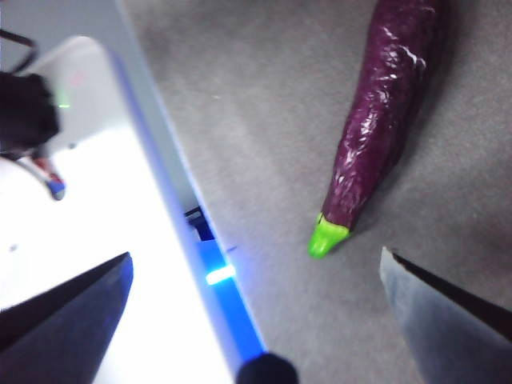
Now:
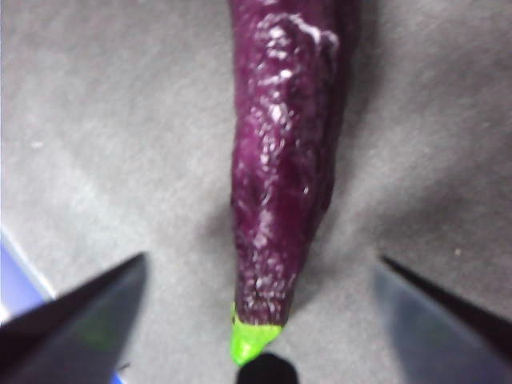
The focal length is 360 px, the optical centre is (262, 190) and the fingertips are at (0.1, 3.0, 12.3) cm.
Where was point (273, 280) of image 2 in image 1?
[352, 198]
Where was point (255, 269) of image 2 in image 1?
[343, 187]
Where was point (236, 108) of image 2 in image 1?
[357, 91]
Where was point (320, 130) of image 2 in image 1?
[402, 112]
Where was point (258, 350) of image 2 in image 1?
[328, 246]
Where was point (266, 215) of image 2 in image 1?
[359, 154]
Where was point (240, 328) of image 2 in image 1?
[322, 226]
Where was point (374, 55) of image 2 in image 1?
[445, 80]
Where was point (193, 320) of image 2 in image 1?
[285, 226]
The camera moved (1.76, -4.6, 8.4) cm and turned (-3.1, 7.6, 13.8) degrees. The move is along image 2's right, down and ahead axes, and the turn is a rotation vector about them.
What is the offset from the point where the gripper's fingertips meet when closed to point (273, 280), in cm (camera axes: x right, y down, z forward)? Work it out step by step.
Same point in image 1: (352, 198)
Lens distortion: small
Corrected for the turn = (352, 198) rotated by (3.1, -7.6, -13.8) degrees = (300, 163)
Shift in y = 163 - 280 = -117 px
Pixels from centre = 163 - 190 = -27 px
Depth = (focal length * move down - pixels from centre * move ahead) / shift = (360 * (-4.6) - (-27) * 8.4) / (-117) = (-1656 - (-226.8)) / (-117) = -1429.2 / (-117) = 12.2 cm
Right of the camera = (x - centre x) * depth / focal length = (273 - 262) * 12.2 / 360 = 0.4 cm
Down from the camera = (y - centre y) * depth / focal length = (280 - 190) * 12.2 / 360 = 3.0 cm
Offset = (right, down, depth) - fingertips = (0.4, 3.0, 12.2) - (0.1, 3.0, 12.3) = (0.3, 0.0, -0.1) cm
Would the fingertips close on that exact spot? yes
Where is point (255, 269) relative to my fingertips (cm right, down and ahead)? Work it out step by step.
Same point in image 1: (343, 187)
Lens distortion: small
Corrected for the turn = (343, 187) rotated by (3.1, -7.6, -13.8) degrees = (289, 155)
Shift in y = 155 - 269 = -114 px
Pixels from centre = 155 - 190 = -35 px
Depth = (focal length * move down - pixels from centre * move ahead) / shift = (360 * (-4.6) - (-35) * 8.4) / (-114) = (-1656 - (-294)) / (-114) = -1362 / (-114) = 11.9 cm
Right of the camera = (x - centre x) * depth / focal length = (255 - 262) * 11.9 / 360 = -0.2 cm
Down from the camera = (y - centre y) * depth / focal length = (269 - 190) * 11.9 / 360 = 2.6 cm
Offset = (right, down, depth) - fingertips = (-0.2, 2.6, 11.9) - (0.1, 3.0, 12.3) = (-0.3, -0.4, -0.4) cm
Would the fingertips close on that exact spot? yes
